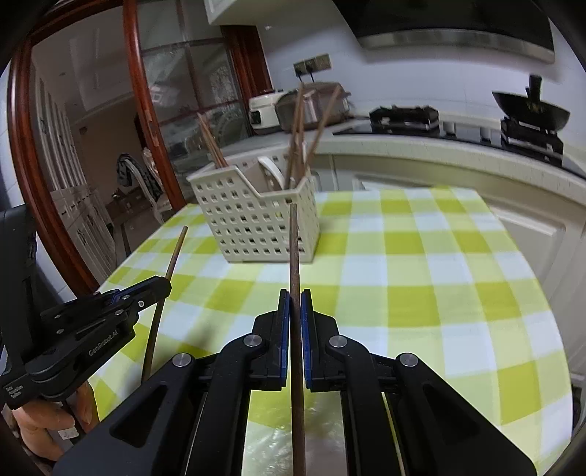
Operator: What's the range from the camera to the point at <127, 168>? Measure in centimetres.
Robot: I'd estimate 172.1 centimetres.
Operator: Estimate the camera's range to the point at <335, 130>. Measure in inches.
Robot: Depth: 28.7 inches.
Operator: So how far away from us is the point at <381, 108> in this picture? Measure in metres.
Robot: Somewhere near 0.628 metres.
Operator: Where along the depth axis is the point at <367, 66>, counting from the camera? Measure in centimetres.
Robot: Somewhere near 81.0 centimetres.
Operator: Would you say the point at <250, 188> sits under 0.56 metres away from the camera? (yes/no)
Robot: yes
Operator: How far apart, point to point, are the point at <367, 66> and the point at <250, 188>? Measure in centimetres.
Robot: Looks like 104.7 centimetres.
